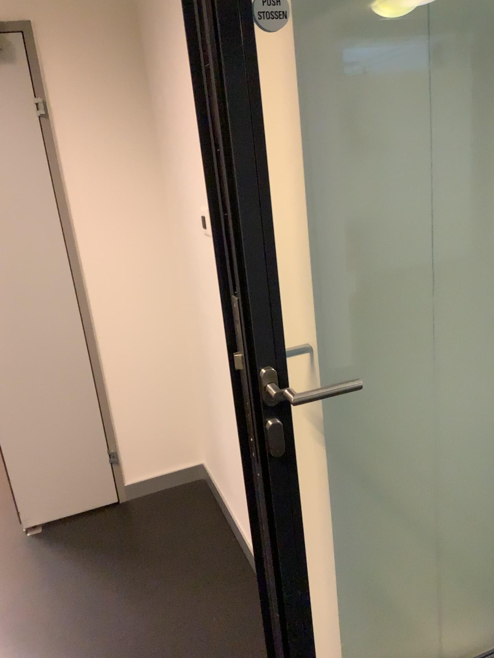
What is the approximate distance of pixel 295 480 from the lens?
1.05m

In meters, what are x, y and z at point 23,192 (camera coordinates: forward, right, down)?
(2.14, -0.87, -0.50)

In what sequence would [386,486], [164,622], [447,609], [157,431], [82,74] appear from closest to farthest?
[386,486]
[447,609]
[164,622]
[82,74]
[157,431]

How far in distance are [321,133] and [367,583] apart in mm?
1030

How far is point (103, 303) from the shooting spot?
93.0 inches

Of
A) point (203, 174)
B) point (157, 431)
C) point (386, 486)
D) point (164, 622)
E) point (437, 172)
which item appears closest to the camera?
point (203, 174)

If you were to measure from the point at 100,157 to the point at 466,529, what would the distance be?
1.85m

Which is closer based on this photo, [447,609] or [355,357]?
[355,357]

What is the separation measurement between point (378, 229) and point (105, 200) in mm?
1468

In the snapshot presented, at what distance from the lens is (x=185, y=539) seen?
224cm

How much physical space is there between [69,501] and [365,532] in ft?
5.46

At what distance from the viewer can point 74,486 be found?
2494 millimetres

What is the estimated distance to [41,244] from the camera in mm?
2199

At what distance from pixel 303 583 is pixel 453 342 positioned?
1.99 feet

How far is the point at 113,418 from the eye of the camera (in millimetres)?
2498

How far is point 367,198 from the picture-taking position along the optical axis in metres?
1.08

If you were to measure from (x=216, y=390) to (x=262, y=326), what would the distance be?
1.13 m

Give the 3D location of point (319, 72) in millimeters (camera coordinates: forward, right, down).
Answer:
(986, 131, -449)

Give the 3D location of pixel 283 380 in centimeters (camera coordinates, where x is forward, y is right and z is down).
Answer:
(96, 6, 10)

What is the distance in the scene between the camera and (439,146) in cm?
111

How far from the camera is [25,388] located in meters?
2.31

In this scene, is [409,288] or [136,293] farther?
[136,293]

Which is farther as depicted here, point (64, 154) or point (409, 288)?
point (64, 154)
